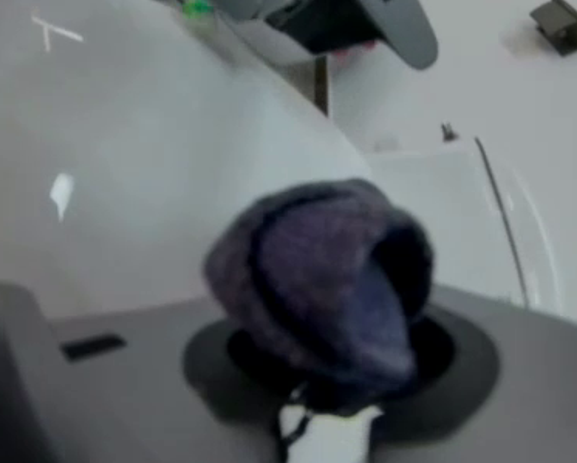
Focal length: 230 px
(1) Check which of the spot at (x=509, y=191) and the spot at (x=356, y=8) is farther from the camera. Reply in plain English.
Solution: As for the spot at (x=509, y=191) and the spot at (x=356, y=8), the farther away is the spot at (x=509, y=191).
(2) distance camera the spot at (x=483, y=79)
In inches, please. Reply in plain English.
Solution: The estimated depth of the spot at (x=483, y=79) from the camera is 18.0 inches.
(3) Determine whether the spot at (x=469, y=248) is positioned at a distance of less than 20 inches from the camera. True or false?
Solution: true
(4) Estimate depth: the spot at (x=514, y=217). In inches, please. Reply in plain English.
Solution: The spot at (x=514, y=217) is at a depth of 9.0 inches.
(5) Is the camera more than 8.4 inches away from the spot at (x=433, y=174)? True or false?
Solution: true
